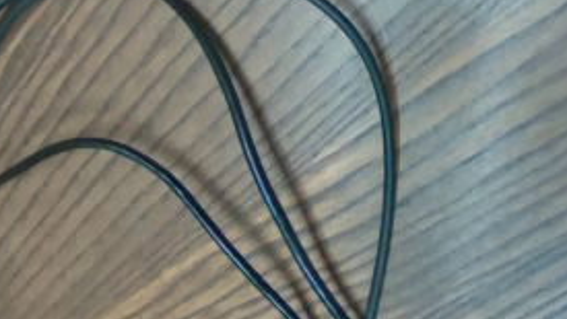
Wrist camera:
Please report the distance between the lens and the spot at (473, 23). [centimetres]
about 21.8 cm

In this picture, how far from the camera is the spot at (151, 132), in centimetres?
about 27.8 cm

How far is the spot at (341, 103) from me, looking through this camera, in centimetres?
about 24.4 cm

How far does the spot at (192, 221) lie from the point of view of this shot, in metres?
about 0.284 m

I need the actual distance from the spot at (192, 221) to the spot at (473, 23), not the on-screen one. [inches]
about 5.5 in

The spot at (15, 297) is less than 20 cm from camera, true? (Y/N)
N

